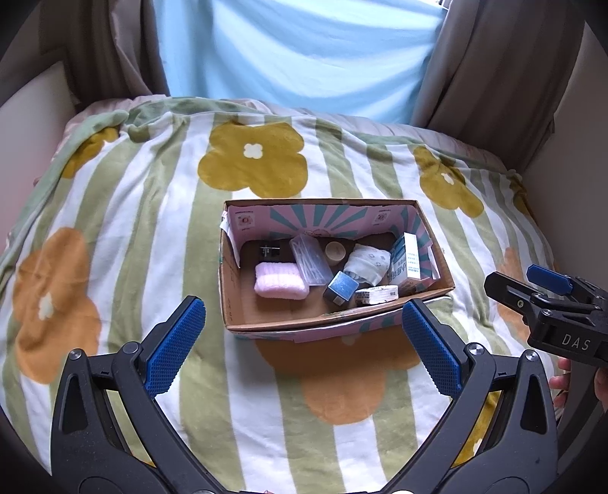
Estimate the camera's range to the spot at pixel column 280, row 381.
roughly 30.8 cm
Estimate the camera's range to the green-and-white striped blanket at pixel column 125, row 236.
roughly 35.0 cm
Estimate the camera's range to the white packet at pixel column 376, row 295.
roughly 32.0 cm
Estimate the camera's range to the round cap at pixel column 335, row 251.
roughly 41.4 cm
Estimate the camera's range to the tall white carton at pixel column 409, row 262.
roughly 34.3 cm
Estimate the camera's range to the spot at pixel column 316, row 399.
roughly 29.9 cm
